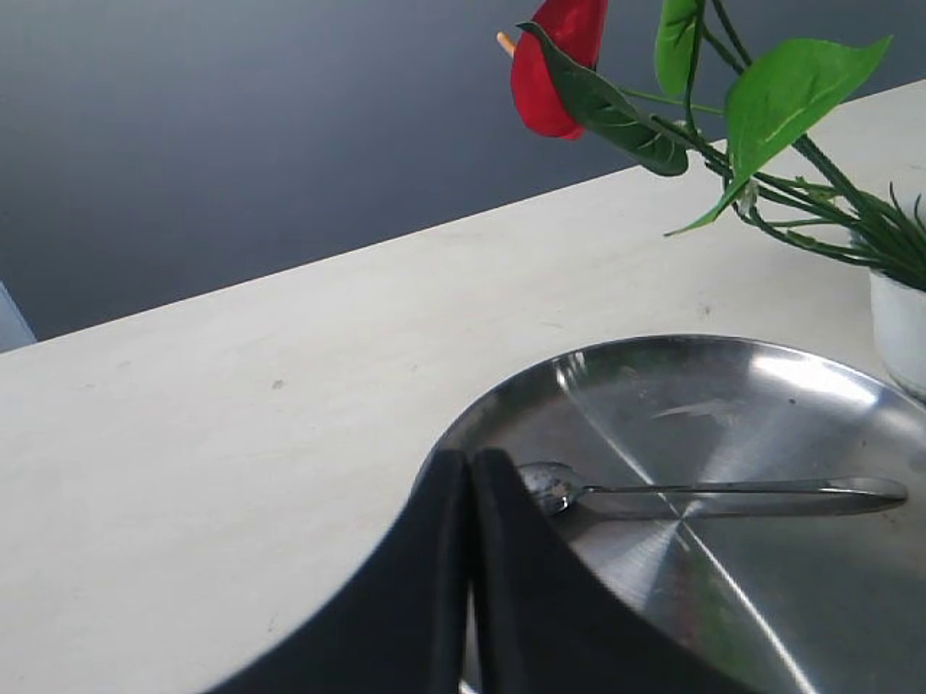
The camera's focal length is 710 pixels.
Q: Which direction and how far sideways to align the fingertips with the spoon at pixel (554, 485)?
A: 0.046 meters to the right.
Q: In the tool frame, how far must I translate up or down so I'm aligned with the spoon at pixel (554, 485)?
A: 0.137 meters down.
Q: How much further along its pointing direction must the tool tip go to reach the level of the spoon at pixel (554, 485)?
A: 0.209 meters.
